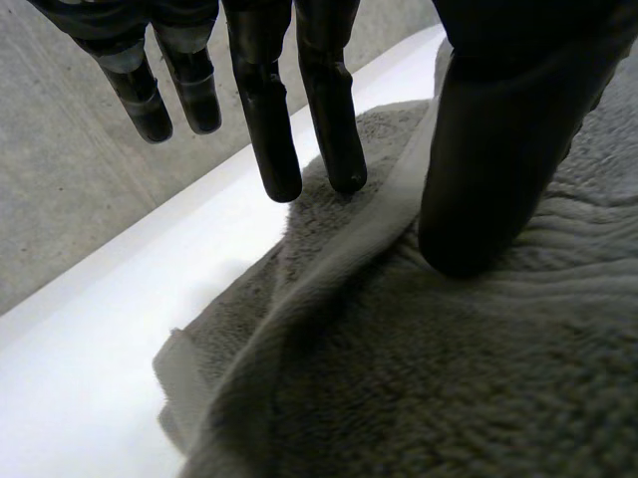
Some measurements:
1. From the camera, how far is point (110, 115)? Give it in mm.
520
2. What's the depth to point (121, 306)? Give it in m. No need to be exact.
0.36
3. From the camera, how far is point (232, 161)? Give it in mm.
596
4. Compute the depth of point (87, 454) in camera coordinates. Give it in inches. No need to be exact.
9
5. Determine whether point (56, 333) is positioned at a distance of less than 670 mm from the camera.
Yes
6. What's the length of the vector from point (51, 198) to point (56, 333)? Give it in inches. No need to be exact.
8
